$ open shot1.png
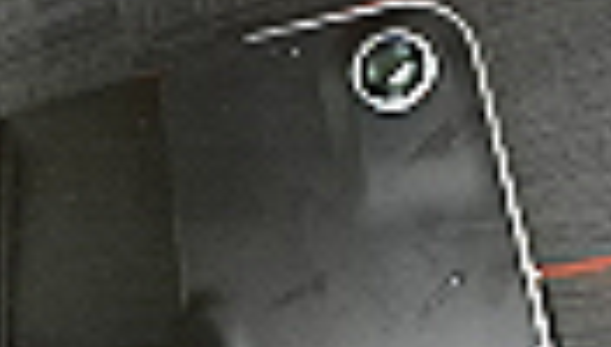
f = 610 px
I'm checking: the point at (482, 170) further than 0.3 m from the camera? yes
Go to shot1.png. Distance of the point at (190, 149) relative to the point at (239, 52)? ~0.081 m
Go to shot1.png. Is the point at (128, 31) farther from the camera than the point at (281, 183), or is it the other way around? the point at (128, 31)
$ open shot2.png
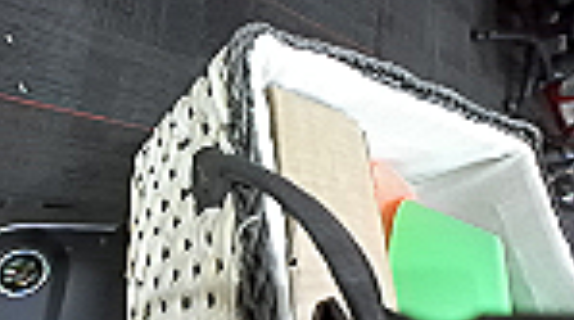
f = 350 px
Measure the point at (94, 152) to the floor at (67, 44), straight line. ~0.222 m
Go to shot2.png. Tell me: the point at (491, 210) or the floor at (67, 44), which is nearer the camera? the point at (491, 210)
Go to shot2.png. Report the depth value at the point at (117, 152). ~0.724 m
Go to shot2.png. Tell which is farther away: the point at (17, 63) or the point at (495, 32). the point at (495, 32)
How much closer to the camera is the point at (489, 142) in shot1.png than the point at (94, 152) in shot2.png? 0.279 m
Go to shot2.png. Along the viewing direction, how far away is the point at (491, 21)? ~1.766 m
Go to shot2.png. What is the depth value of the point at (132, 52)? ~0.760 m
